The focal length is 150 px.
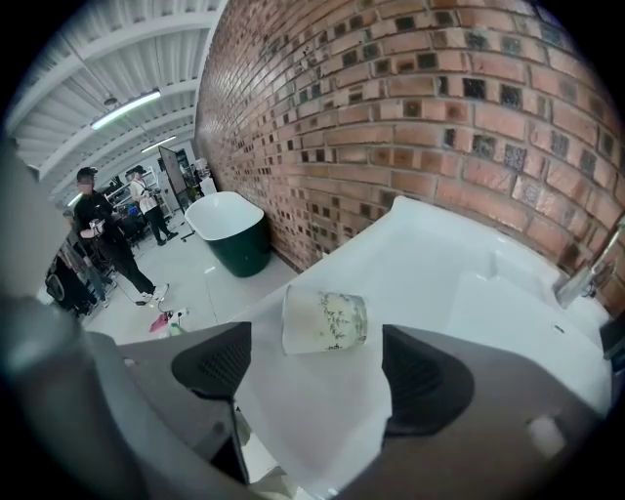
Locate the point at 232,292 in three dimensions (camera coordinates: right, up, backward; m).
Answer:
(-0.736, -0.378, -1.230)

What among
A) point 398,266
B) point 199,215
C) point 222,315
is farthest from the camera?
point 199,215

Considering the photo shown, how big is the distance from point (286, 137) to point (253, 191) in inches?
31.57

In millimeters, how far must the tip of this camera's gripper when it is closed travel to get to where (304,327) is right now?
22

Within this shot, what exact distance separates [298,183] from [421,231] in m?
0.604

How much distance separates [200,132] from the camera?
217.3cm

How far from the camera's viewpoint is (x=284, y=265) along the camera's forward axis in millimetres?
1439

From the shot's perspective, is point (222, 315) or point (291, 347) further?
point (222, 315)

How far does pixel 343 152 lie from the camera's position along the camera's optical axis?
436 millimetres

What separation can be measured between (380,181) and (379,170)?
0.104 feet

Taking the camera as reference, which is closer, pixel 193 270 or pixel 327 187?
pixel 327 187

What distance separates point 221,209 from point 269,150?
3.696 ft

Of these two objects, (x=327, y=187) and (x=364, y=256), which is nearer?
(x=364, y=256)

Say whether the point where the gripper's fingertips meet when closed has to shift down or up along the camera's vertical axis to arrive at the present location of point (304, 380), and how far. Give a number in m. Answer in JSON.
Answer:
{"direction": "down", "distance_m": 0.081}

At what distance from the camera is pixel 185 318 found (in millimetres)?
1016

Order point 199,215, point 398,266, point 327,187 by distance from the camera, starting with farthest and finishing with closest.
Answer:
point 199,215
point 327,187
point 398,266

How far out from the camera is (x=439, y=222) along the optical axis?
0.937 feet

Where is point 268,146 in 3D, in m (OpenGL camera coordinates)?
(-0.266, 0.609, -0.741)

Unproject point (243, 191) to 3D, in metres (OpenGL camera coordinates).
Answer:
(-0.796, 0.675, -1.529)

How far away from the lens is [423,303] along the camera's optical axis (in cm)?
18.5

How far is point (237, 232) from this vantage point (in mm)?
1043

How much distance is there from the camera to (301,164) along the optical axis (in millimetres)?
620

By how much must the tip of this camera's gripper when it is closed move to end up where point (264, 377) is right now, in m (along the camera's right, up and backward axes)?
(-0.046, -0.082, -0.019)

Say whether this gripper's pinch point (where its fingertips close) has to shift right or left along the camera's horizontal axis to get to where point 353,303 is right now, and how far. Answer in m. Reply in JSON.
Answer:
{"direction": "right", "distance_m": 0.047}

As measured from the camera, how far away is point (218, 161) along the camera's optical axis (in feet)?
6.269

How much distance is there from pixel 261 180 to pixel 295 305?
1129 millimetres

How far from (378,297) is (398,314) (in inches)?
1.51
